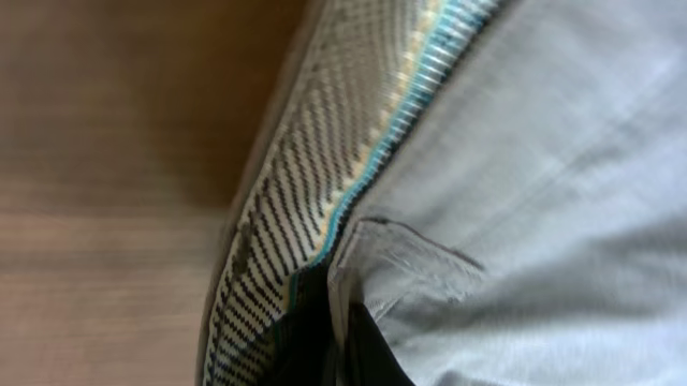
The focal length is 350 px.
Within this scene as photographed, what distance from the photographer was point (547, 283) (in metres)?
0.12

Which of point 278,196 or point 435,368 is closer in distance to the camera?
point 278,196

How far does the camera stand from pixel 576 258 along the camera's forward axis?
112 mm

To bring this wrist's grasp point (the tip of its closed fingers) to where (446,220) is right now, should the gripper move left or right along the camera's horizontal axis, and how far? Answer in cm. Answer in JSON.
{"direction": "right", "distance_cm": 2.9}

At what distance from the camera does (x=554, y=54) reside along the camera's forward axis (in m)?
0.08

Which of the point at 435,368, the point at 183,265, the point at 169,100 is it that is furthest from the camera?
the point at 435,368

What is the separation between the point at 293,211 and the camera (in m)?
0.08

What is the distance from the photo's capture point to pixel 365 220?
9.2 cm

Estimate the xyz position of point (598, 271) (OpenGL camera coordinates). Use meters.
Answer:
(0.085, -0.026, -0.115)

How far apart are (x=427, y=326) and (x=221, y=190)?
0.08 meters

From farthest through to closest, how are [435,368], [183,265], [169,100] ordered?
[435,368], [183,265], [169,100]

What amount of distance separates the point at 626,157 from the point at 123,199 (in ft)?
0.42

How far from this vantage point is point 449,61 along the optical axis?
77mm

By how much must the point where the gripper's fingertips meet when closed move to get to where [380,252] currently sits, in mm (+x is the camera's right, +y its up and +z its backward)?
(11, 17, -2)

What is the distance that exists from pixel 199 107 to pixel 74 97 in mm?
24

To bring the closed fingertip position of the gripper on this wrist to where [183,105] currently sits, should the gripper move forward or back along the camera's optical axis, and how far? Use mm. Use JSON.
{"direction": "back", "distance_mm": 25}

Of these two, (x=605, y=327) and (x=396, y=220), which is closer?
(x=396, y=220)

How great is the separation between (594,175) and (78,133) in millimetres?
126

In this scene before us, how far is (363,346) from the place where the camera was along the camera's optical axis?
0.07 m

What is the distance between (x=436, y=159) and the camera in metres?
0.09

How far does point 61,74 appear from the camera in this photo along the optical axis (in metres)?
0.07

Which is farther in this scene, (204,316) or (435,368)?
(435,368)

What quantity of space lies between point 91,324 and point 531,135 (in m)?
0.13

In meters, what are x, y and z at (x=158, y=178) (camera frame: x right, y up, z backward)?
(-0.042, 0.004, -0.078)

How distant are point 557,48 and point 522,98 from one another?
0.040 feet

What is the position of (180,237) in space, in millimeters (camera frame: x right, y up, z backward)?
(-41, -11, -87)

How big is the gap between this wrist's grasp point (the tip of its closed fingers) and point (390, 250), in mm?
23
